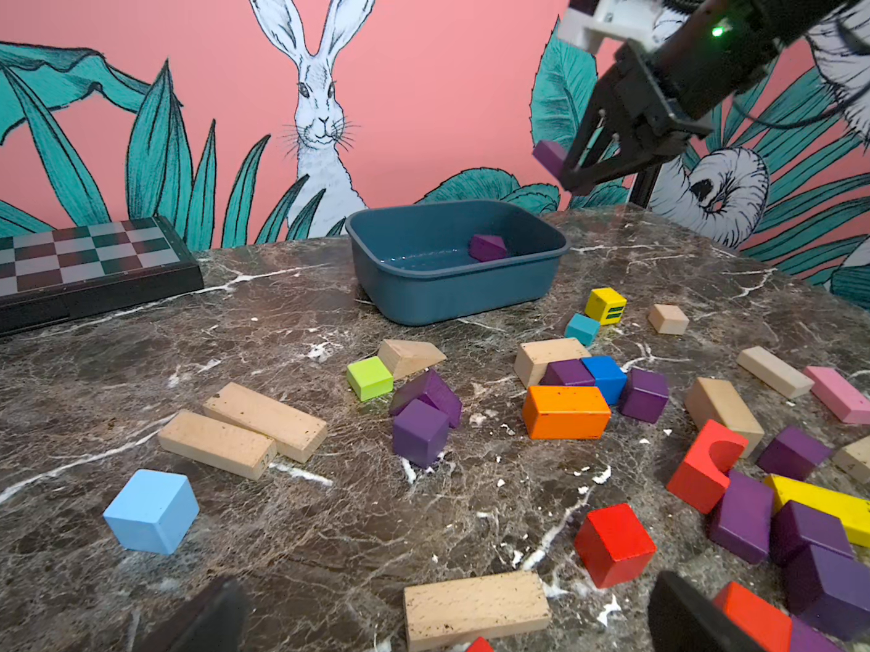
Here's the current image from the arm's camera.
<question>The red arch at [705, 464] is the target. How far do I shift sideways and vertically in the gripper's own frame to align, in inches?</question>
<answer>The in-plane displacement from the gripper axis to the red arch at [705, 464] amounts to 7.0 in to the right and 3.9 in down.</answer>
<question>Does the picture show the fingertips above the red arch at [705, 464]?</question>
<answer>No.</answer>
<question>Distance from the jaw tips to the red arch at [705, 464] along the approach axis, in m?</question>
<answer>The axial distance from the jaws to the red arch at [705, 464] is 0.159 m.</answer>
